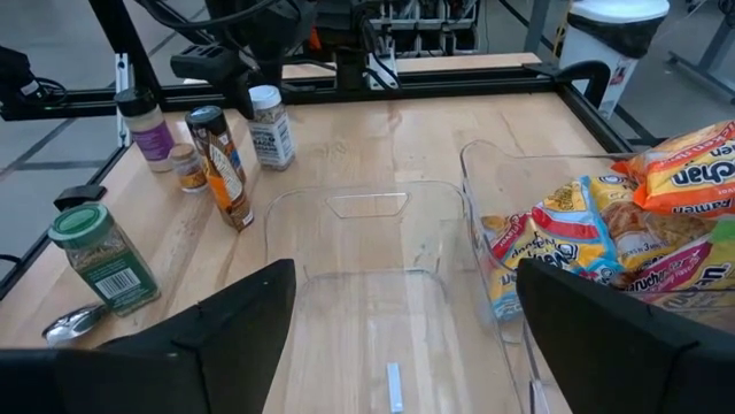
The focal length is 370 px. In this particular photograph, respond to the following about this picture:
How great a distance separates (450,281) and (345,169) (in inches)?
9.07

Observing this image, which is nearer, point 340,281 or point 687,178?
point 687,178

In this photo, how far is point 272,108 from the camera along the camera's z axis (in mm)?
470

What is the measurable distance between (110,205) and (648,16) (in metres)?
2.31

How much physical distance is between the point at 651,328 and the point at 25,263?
57.6 cm

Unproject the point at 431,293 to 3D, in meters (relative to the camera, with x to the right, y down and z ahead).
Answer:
(0.061, 0.084, 0.370)

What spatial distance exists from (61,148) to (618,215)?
9.424ft

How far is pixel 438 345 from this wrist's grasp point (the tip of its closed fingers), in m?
0.25

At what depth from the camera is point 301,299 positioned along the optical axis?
37.3 centimetres

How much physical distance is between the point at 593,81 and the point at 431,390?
622 mm

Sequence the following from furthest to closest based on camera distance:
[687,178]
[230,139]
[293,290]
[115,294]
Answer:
[230,139], [115,294], [687,178], [293,290]

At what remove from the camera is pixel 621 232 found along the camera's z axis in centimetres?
31.3

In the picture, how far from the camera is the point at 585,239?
1.023 feet

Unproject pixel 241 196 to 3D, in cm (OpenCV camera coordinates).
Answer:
(-14.9, -1.5, 43.2)

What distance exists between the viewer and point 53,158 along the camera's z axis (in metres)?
2.17

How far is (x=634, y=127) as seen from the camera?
2.16m

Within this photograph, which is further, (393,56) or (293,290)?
(393,56)

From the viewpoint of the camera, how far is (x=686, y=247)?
0.26m

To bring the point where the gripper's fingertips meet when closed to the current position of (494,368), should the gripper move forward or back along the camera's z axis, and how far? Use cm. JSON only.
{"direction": "forward", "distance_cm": 20.3}

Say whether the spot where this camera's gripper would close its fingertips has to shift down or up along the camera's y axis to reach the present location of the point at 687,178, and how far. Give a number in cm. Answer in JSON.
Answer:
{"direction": "up", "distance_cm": 4.1}

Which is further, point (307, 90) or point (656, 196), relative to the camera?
point (307, 90)

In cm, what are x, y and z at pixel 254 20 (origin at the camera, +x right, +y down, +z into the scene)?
(-11.9, -19.5, 38.2)

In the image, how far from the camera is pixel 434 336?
33.7 centimetres

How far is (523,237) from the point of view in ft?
1.08

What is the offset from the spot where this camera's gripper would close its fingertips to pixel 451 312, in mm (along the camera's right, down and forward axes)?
(68, 80, 244)

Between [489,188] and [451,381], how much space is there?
260 mm

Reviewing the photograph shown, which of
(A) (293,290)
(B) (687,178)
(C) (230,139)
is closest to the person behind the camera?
(A) (293,290)
